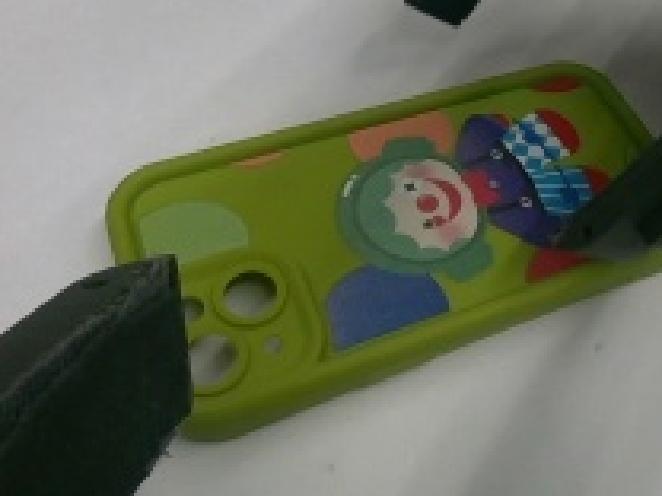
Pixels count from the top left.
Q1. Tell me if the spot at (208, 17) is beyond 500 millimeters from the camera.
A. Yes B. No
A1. B

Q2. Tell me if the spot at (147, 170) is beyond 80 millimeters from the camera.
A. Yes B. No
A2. A

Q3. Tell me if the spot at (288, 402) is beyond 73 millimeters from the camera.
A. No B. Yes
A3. B

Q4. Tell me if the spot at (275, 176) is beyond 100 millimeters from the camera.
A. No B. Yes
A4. B

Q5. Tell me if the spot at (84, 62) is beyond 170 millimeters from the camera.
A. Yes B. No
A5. A

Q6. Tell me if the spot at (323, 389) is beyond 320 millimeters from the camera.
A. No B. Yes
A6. A

